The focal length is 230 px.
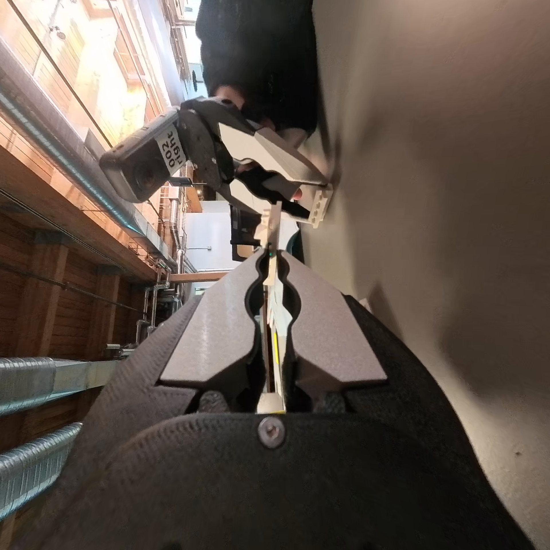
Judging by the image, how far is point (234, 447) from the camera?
4.8 centimetres

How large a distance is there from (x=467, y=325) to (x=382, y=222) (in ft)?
0.19

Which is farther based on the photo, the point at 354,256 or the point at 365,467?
the point at 354,256

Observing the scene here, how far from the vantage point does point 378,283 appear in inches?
4.57

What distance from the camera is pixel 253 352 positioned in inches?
2.85

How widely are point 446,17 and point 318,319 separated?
105 mm

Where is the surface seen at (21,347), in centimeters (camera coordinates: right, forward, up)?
(-277.0, 252.0, -78.7)

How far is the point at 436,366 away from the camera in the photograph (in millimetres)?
82

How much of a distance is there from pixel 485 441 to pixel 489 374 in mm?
20

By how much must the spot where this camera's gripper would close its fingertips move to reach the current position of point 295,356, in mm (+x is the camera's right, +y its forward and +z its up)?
(6, -81, -40)

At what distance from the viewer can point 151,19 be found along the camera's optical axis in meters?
4.70

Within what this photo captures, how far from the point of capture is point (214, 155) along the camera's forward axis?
216 mm

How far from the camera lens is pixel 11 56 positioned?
5.806 feet

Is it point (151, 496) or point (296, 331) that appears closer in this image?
point (151, 496)

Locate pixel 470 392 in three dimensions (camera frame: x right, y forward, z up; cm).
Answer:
(5.9, 6.9, -3.5)

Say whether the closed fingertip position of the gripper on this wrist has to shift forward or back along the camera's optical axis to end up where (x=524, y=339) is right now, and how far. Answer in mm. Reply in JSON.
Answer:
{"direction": "back", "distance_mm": 97}

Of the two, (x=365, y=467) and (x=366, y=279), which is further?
(x=366, y=279)

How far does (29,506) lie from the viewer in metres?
2.43

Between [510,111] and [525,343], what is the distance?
0.184ft

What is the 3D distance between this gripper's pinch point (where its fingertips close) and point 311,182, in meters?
0.06

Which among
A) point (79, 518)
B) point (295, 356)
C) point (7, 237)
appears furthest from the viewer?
point (7, 237)

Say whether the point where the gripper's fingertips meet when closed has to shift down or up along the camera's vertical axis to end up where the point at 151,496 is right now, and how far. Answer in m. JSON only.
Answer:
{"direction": "down", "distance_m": 0.055}

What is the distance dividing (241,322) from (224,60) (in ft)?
0.83

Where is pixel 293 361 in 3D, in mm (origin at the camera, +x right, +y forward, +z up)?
(6, 75, -28)

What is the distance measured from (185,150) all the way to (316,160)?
14.0 centimetres

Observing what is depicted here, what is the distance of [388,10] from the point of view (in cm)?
10.0

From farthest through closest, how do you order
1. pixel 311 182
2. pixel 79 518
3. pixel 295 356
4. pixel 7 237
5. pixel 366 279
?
pixel 7 237
pixel 311 182
pixel 366 279
pixel 295 356
pixel 79 518
